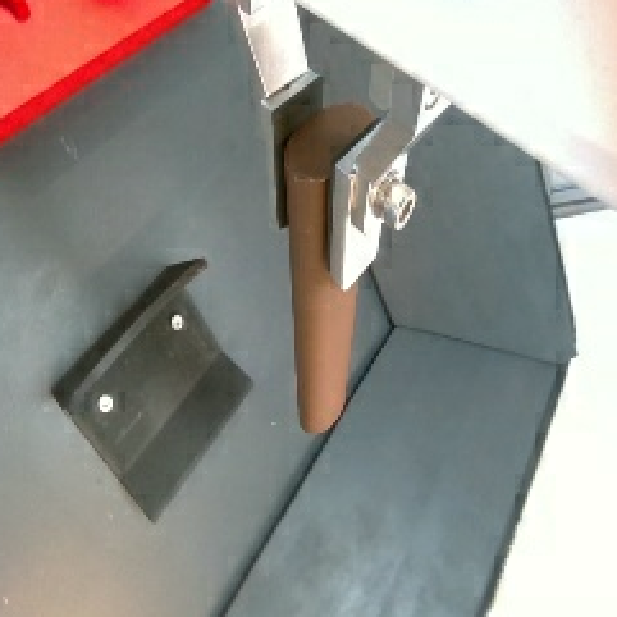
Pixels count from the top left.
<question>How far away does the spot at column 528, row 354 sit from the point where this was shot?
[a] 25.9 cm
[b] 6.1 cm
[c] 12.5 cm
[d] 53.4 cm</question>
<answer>[d] 53.4 cm</answer>
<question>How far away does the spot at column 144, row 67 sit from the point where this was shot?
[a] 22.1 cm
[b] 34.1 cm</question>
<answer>[b] 34.1 cm</answer>
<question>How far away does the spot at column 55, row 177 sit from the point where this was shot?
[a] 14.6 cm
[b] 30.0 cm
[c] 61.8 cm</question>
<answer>[b] 30.0 cm</answer>
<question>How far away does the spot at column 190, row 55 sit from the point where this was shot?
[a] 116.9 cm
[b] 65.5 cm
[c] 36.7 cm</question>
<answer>[c] 36.7 cm</answer>
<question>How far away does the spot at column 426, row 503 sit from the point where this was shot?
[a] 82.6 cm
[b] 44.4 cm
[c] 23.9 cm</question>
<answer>[b] 44.4 cm</answer>
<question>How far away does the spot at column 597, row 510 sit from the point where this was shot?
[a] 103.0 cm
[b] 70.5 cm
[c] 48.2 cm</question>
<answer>[c] 48.2 cm</answer>
